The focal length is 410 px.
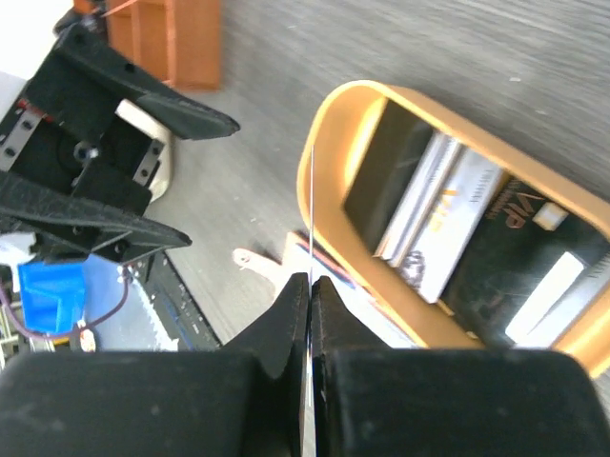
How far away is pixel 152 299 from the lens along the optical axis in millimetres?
631

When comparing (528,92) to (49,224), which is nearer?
(528,92)

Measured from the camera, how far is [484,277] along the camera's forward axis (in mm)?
207

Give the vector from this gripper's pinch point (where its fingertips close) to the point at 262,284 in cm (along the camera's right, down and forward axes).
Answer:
(-4.2, 3.4, 25.2)

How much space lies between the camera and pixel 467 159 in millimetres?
202

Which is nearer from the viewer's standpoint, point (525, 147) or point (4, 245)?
point (525, 147)

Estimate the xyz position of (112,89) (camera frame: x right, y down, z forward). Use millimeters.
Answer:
(-130, -95, 283)

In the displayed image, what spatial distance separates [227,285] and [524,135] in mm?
338

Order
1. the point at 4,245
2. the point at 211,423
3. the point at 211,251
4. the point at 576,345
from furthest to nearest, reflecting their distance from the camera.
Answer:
the point at 4,245 → the point at 211,251 → the point at 576,345 → the point at 211,423

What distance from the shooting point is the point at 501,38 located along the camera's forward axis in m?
0.203

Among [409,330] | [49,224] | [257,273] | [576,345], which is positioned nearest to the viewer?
[576,345]

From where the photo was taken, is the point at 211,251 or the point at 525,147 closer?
the point at 525,147

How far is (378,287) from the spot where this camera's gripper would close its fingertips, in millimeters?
97

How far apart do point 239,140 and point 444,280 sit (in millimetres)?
251

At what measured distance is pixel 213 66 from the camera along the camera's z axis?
15.85 inches

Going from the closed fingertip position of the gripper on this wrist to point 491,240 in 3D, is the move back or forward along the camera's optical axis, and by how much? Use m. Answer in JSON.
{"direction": "forward", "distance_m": 0.053}

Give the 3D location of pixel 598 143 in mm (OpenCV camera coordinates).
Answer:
(130, -38, 177)

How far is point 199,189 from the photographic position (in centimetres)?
47.7

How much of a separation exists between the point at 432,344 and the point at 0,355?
5075 mm

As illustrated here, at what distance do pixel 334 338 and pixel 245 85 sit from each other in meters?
0.337

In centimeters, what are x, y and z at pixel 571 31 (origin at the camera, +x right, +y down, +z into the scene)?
(11.9, -8.8, 18.0)

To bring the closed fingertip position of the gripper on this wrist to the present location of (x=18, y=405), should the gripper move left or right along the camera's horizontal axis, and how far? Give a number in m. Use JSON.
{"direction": "left", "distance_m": 0.023}

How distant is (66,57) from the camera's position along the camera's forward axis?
0.873 feet

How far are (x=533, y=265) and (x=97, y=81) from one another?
0.941 ft

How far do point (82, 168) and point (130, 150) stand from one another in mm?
37

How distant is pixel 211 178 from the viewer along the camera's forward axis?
17.78 inches

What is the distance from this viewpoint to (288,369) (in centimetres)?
6.2
